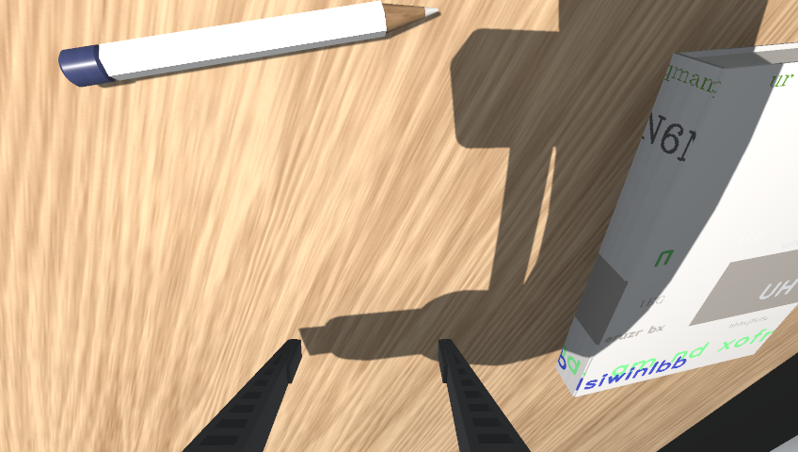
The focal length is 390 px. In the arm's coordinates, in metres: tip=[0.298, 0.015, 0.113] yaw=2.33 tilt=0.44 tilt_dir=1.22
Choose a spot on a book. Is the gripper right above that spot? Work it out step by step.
Book: pixel (697, 226)
Going straight down, the gripper lands at: (364, 317)
Gap right in the image ≈ 0.146 m
Gap up in the image ≈ 0.051 m
Image right, in the arm's axes = (cos(yaw), sin(yaw)) = (cos(2.33), sin(2.33)) = (-0.688, 0.725)
Image up, in the arm's axes = (-sin(yaw), cos(yaw)) = (-0.725, -0.688)
Move = gap right · image right + gap up · image up = 0.146 · (-0.688, 0.725) + 0.051 · (-0.725, -0.688) = (-0.137, 0.071) m
New position = tip + move = (0.298, 0.015) + (-0.137, 0.071) = (0.161, 0.086) m
Distance to move = √((-0.137)² + 0.071²) = 0.154 m
Lined up (within 0.02 m)? 0.154 ≥ 0.02, so no
